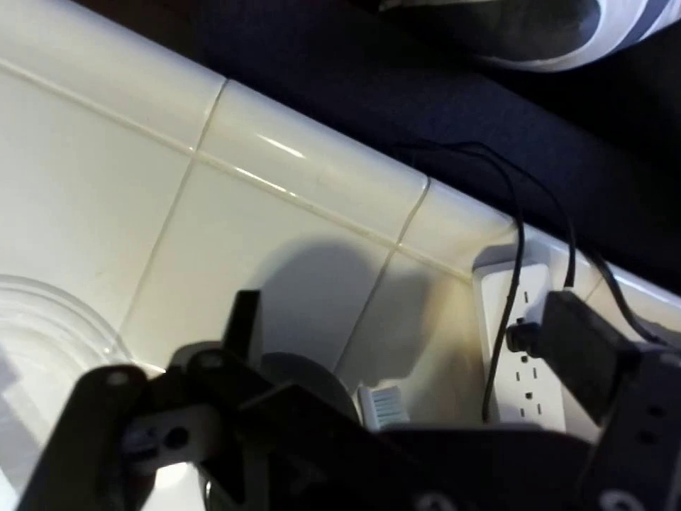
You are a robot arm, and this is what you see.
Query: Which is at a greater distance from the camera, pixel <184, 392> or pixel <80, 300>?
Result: Pixel <80, 300>
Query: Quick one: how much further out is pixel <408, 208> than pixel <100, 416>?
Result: 27.6cm
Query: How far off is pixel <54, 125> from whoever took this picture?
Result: 32.1cm
